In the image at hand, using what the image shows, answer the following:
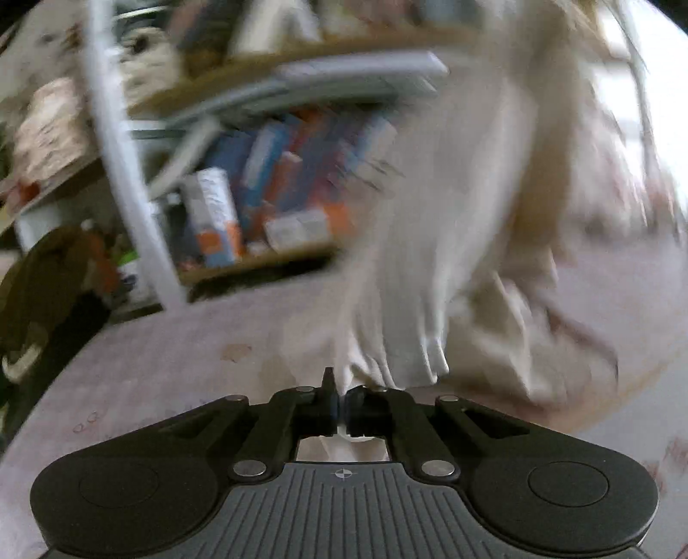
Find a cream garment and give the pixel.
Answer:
(430,258)

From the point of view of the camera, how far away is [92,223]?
0.43 meters

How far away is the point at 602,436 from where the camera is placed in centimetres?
13.4

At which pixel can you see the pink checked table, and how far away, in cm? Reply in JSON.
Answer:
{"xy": [151, 366], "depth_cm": 32.3}

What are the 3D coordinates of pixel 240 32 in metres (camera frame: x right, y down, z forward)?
(-0.135, -0.340, 0.295)

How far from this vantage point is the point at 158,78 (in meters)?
0.33

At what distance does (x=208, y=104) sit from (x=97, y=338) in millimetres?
445

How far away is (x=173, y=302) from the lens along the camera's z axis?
463mm

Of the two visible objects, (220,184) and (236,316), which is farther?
(220,184)

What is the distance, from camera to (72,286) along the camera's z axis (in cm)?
37.6

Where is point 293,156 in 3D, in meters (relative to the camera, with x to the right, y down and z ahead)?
(-0.078, -0.214, 0.459)

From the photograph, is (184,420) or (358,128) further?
(358,128)

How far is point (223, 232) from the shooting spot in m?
0.44

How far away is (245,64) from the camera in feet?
1.07

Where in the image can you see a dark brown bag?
[43,280]

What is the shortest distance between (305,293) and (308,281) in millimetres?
36

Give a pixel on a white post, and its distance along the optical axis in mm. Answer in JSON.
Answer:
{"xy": [116, 172], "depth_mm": 359}

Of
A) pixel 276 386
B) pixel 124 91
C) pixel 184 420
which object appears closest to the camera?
pixel 184 420

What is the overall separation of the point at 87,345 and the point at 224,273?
0.960ft

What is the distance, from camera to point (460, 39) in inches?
13.48

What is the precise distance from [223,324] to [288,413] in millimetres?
322
